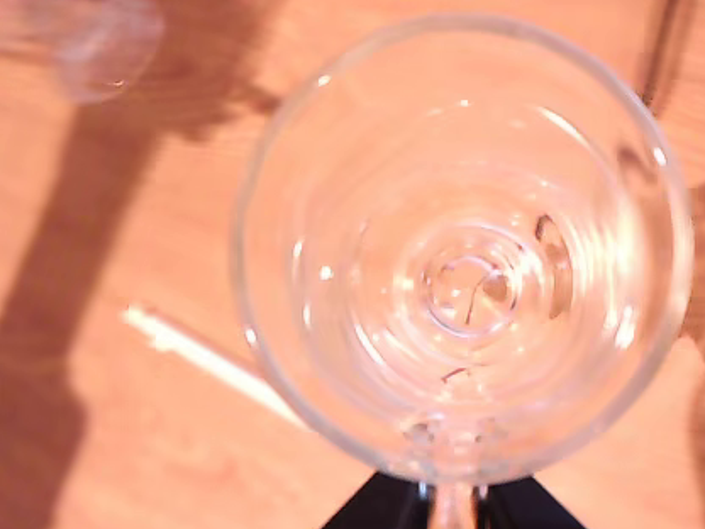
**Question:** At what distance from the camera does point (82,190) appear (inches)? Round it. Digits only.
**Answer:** 17

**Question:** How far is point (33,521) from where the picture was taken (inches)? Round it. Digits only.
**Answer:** 16

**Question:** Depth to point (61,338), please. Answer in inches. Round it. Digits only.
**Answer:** 16

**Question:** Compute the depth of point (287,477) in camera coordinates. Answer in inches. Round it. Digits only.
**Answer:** 13

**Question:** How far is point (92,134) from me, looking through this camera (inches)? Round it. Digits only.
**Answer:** 17

